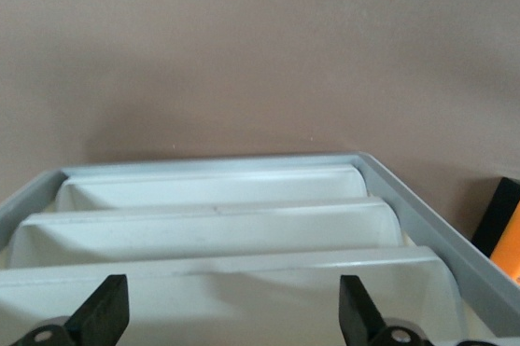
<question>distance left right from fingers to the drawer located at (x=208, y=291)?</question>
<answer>left by 16 mm</answer>
